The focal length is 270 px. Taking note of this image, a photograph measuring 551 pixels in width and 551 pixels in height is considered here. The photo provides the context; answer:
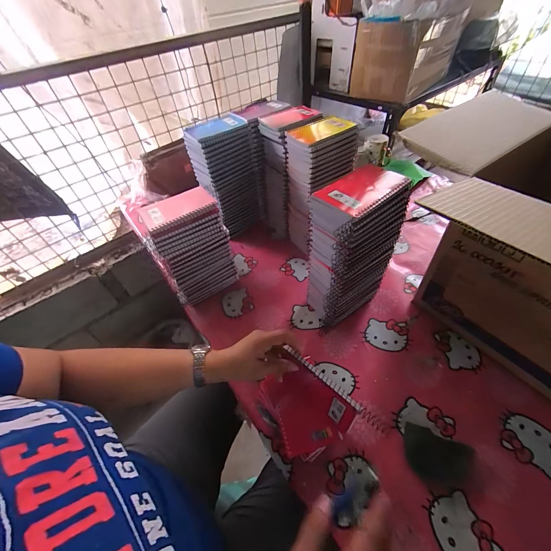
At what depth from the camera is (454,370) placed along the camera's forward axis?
48.0 centimetres

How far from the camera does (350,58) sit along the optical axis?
0.97 metres

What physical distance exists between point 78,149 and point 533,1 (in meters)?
1.85

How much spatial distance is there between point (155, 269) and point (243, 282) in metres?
0.77

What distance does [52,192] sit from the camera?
34.04 inches

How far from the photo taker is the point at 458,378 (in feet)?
1.54

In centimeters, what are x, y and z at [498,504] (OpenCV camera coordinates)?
(30.1, 31.0, 35.9)

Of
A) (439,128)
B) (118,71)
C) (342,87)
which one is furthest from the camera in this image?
(342,87)

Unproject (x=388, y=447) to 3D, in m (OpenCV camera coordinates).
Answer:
(0.175, 0.266, 0.411)

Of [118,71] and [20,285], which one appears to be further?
[20,285]

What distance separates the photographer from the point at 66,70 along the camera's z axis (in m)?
0.74

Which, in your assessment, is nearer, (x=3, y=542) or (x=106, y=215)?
(x=3, y=542)

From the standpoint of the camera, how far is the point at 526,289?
0.38 metres

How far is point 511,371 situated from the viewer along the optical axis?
1.520 ft

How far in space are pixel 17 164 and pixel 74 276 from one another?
1.330ft

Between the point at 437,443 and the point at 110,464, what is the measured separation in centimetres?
42.9

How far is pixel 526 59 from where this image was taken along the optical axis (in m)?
1.18

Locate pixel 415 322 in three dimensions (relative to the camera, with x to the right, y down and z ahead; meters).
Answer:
(0.287, 0.097, 0.545)

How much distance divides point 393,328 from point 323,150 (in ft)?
1.27

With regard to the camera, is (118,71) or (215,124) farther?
(118,71)

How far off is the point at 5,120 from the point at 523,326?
4.090 ft

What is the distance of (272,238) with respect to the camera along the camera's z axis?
80.2 centimetres

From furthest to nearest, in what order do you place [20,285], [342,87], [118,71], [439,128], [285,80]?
[285,80]
[342,87]
[20,285]
[118,71]
[439,128]
